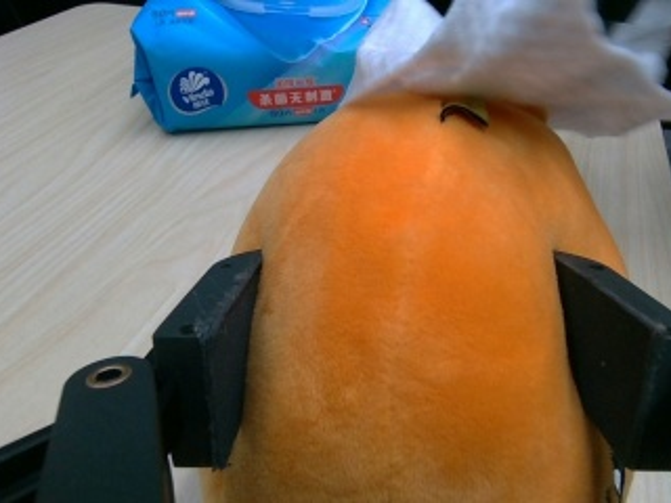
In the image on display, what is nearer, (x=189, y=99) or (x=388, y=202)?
(x=388, y=202)

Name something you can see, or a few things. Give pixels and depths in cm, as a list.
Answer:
- blue wipes pack [235, 72]: 28.5 cm

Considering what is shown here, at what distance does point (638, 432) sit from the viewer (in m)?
0.067

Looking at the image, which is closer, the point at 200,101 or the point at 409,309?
the point at 409,309

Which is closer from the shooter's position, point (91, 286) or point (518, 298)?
point (518, 298)

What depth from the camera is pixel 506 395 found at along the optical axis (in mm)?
72

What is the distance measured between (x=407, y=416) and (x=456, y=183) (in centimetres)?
4.2

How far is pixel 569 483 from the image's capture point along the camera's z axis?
7.3 cm

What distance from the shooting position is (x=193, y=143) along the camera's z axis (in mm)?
308

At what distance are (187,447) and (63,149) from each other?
300 mm

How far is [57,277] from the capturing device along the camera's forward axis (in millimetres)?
226

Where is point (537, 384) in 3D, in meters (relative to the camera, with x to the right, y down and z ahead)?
(0.034, 0.022, 0.074)

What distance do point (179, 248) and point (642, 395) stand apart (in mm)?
213

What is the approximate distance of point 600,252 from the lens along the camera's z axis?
105 millimetres

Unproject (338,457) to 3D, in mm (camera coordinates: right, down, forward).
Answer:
(1, 32, 70)

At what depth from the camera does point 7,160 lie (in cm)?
30.5

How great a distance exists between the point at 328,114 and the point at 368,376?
26.2 centimetres

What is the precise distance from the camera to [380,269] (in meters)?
0.077
